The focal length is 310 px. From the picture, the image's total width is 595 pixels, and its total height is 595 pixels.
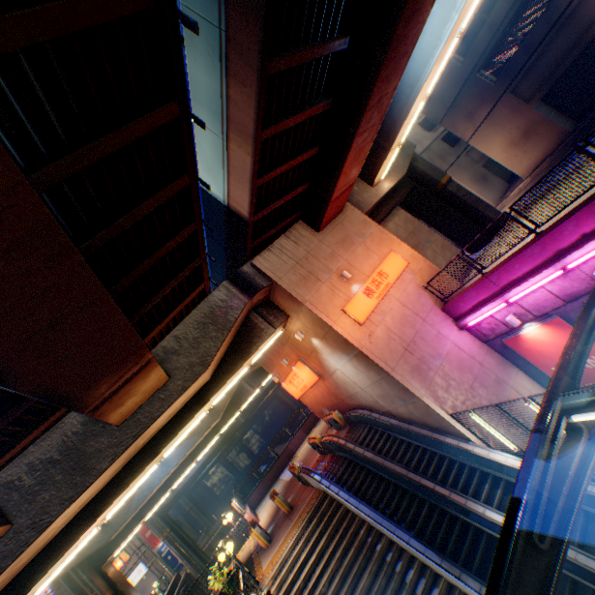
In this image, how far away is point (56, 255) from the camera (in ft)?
14.2

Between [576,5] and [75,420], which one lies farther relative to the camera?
[576,5]

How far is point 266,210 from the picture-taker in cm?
1222

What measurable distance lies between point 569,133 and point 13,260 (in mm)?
32716

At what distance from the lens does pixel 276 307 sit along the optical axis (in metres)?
14.8

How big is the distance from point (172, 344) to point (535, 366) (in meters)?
14.7

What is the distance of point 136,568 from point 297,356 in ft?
161

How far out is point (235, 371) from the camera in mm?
13078

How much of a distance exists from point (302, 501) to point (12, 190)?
17.1 m

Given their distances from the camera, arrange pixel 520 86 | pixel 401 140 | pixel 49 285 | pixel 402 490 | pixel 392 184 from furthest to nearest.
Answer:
pixel 520 86 > pixel 392 184 > pixel 401 140 > pixel 402 490 > pixel 49 285

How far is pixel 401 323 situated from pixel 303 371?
6.94 metres

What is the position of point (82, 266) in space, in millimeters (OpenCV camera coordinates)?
(-3303, -475, 4814)

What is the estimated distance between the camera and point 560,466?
4.13 m

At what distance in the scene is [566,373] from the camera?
4.69 m

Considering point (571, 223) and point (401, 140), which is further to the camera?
point (401, 140)

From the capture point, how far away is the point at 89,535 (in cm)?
1050

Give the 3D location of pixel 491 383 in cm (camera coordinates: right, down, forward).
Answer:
(829, 367, 1305)

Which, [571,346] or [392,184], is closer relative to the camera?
[571,346]

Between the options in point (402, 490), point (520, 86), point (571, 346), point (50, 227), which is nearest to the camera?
point (50, 227)

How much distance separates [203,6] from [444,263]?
1776cm

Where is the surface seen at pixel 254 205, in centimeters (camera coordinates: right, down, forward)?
(-161, -349, 1183)

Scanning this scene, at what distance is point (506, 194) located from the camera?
92.6ft

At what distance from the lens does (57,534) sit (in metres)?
9.75
